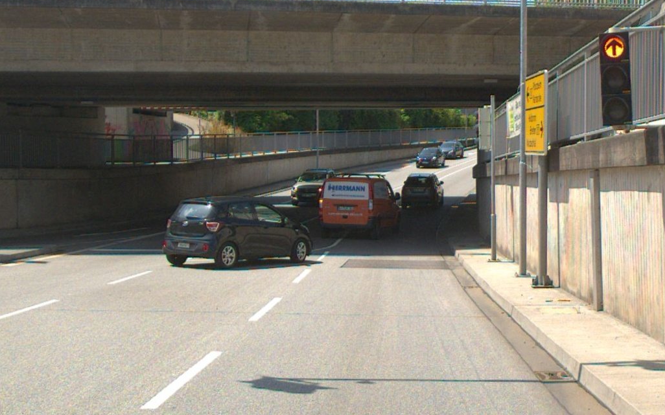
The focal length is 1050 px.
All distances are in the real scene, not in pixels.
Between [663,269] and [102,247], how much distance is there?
21062mm

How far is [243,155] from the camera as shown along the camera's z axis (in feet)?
208

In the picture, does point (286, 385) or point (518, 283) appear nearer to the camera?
point (286, 385)

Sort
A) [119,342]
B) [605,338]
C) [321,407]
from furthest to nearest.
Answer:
[119,342] → [605,338] → [321,407]

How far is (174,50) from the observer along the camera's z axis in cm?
3115

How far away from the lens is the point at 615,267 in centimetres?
1276

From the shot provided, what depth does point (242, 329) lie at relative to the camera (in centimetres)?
1270

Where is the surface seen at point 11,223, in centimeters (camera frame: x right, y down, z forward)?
(-1063, 49, 3573)

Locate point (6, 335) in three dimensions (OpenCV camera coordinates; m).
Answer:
(-3.62, 1.37, 11.99)

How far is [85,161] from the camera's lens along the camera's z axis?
134ft

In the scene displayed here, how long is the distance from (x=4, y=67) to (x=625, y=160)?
2331 centimetres

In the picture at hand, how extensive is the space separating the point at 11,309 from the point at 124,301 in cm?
189

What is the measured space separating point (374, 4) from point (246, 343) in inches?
745

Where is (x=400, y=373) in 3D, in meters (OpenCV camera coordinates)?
(0.62, 1.44, 9.51)

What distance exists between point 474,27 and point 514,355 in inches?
836

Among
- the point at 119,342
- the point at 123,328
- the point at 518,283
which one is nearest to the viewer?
the point at 119,342

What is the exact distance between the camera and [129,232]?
3655cm

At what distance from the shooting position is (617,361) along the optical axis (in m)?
9.23

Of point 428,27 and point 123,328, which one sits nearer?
point 123,328

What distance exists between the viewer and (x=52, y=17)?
1150 inches

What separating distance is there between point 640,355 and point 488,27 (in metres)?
22.2

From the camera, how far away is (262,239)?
23490mm

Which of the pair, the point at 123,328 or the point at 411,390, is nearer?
the point at 411,390
